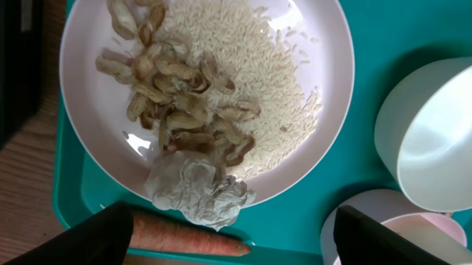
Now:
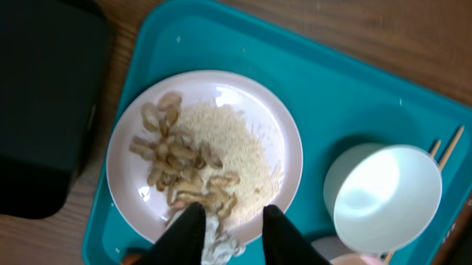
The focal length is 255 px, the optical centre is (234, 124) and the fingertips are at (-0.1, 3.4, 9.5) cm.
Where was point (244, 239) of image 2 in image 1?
[265, 193]
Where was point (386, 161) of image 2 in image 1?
[468, 85]
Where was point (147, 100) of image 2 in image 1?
out of view
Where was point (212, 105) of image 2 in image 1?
out of view
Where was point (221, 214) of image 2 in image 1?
[230, 160]
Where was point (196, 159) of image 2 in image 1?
[195, 79]
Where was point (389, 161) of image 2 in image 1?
out of view
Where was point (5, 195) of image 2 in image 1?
out of view
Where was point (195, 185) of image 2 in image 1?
[196, 119]
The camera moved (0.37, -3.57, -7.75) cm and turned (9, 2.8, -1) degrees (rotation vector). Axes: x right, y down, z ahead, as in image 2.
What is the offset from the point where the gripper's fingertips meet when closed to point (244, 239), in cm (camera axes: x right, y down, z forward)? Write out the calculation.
Same point in image 1: (265, 193)
Lens distortion: small
Without the rotation = (265, 193) rotated by (-9, -2.8, 1) degrees = (252, 238)
Disparity in x = 252 - 244 = 8 px, too small to triangulate
Depth ≈ 26.9 cm
Right of the camera = (x - centre x) × depth / focal length = (244 - 234) × 26.9 / 255 = 1.1 cm
Down from the camera = (y - centre y) × depth / focal length = (239 - 124) × 26.9 / 255 = 12.1 cm
Offset = (right, down, depth) - fingertips = (1.1, 12.1, 26.9) - (-0.1, 3.4, 9.5) = (1.2, 8.7, 17.4) cm
Is that point where the fingertips would close? no
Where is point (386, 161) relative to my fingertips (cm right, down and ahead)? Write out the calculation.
Same point in image 1: (468, 85)
Lens distortion: small
Without the rotation = (468, 85) rotated by (-9, -2.8, 1) degrees = (444, 130)
Disparity in x = 444 - 386 = 58 px
Pixels from centre = 444 - 234 = 210 px
Depth = (focal length × move right - pixels from centre × move ahead) / disparity = (255 × 0.37 - 210 × (-7.75)) / 58 = (94.35 - (-1627.5)) / 58 = 1721.85 / 58 = 29.7 cm
Right of the camera ≈ 17.9 cm
Down from the camera ≈ 4.3 cm
Offset = (right, down, depth) - fingertips = (17.9, 4.3, 29.7) - (-0.1, 3.4, 9.5) = (18.0, 0.9, 20.2) cm
Is that point where the fingertips would close? no
